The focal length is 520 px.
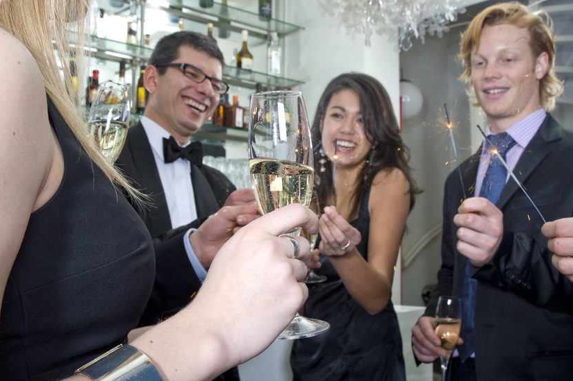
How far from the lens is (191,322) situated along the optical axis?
21.6 inches

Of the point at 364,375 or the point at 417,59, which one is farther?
the point at 417,59

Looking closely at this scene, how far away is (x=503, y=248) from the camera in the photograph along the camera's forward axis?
1248 mm

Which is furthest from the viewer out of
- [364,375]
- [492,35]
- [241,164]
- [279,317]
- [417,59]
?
[417,59]

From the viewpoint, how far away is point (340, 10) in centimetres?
300

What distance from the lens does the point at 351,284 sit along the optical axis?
1580 millimetres

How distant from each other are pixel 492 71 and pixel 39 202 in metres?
1.10

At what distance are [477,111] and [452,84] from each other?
1.59 feet

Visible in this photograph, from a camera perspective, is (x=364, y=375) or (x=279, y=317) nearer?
(x=279, y=317)

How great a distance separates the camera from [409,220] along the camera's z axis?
404 centimetres

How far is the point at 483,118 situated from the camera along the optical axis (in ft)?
4.16

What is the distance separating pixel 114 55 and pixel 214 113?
0.85 m

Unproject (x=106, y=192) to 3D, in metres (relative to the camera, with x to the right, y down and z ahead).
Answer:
(-0.24, 0.00, 0.69)

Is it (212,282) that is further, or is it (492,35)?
(492,35)

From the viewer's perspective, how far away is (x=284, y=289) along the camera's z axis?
1.88ft

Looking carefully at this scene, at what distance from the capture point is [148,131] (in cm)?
261

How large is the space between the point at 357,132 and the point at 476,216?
457mm

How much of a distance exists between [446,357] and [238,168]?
1.88 meters

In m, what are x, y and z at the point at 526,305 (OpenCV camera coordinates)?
(0.65, 0.31, 1.40)

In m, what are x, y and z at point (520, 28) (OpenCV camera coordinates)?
(0.64, -0.44, 1.41)

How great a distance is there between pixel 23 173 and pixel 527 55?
4.22 ft

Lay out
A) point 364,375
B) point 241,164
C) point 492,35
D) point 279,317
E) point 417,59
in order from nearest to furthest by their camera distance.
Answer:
1. point 279,317
2. point 492,35
3. point 364,375
4. point 241,164
5. point 417,59

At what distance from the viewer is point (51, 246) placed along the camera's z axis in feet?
1.99
